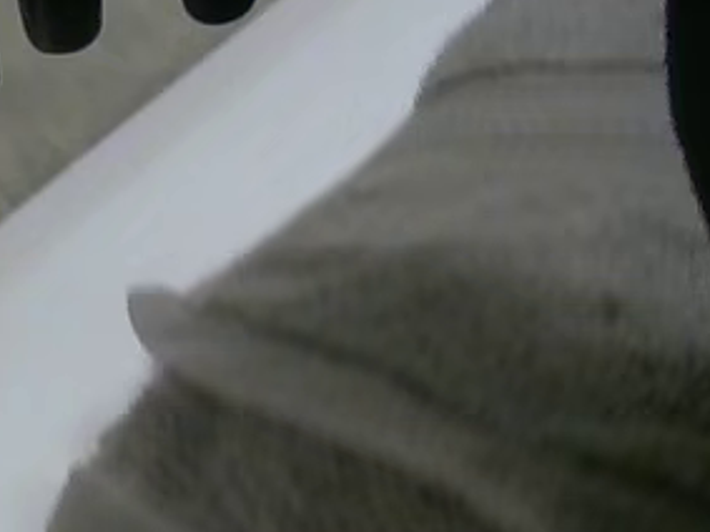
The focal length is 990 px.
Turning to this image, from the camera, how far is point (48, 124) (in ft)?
2.083

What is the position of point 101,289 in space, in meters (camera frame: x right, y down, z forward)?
(-0.095, 0.009, 0.362)

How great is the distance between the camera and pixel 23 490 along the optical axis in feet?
0.831

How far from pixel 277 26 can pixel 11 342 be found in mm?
327

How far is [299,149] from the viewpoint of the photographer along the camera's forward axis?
14.73 inches

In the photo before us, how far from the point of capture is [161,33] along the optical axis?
676 millimetres

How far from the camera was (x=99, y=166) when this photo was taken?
0.570 meters

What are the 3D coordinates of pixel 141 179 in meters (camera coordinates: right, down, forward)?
(-0.103, -0.041, 0.474)

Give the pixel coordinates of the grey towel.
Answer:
[445,500]

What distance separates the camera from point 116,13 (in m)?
0.657

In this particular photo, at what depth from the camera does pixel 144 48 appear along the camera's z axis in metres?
0.670

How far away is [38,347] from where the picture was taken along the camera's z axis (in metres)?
0.345
